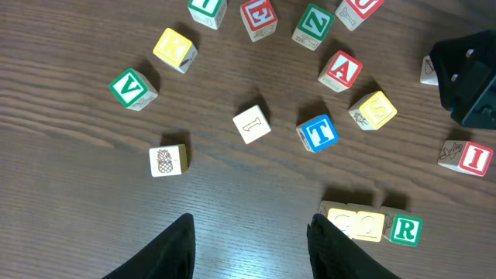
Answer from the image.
> Would choosing the blue-lettered cube at column 318, row 132 be an error if the request was for whichever of the blue-lettered cube at column 318, row 132 and the pineapple-faced cube at column 167, row 156 is further left in the image?
yes
> Scanning the image left to right, which of the pineapple-faced cube at column 167, row 156 or the blue-lettered cube at column 318, row 132 would the arm reach last?
the blue-lettered cube
> If fog creeps into the image from the bottom edge, which of the red-lettered cube at column 342, row 70 or the blue-lettered cube at column 318, row 132 is swallowed first?
the blue-lettered cube
> In the unaltered camera image, is the yellow-faced cube at column 373, row 111 to the right or left of the gripper?
right
